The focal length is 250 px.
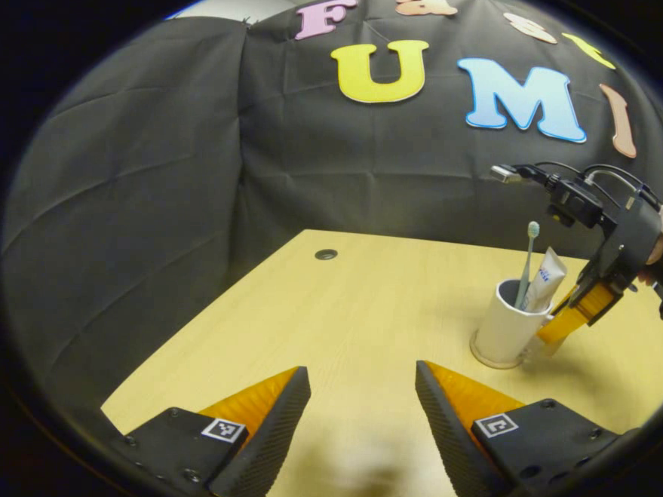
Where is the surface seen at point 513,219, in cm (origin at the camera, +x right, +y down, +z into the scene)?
(54.0, -10.9, 56.2)

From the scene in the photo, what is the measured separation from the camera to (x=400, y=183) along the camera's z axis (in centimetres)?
70.2

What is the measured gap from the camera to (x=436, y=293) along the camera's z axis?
425 millimetres

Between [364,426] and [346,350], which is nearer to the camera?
[364,426]

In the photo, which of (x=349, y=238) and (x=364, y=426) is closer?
(x=364, y=426)

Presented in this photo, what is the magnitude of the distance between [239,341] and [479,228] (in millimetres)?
712

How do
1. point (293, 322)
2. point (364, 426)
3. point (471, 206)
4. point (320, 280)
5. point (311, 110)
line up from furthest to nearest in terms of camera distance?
point (311, 110), point (471, 206), point (320, 280), point (293, 322), point (364, 426)

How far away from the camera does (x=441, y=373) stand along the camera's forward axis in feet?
0.368

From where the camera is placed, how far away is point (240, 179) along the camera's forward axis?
39.45 inches

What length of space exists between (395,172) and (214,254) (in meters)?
0.808

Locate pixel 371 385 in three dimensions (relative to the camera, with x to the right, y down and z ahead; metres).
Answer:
(0.047, 0.203, 0.261)

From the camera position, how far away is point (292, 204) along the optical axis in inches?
35.36

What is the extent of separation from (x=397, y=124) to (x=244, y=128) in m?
0.664

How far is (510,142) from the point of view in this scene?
0.494 meters

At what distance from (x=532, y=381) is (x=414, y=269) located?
37.1 centimetres

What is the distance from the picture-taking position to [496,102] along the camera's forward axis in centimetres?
46.5

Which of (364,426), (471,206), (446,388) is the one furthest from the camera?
(471,206)

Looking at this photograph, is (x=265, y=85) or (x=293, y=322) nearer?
(x=293, y=322)

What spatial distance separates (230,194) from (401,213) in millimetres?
726

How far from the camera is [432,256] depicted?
56.4 centimetres

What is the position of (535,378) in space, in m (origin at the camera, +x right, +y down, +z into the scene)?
(0.287, 0.214, 0.197)

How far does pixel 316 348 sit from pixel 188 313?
79.8cm

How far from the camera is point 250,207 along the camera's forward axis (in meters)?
1.001
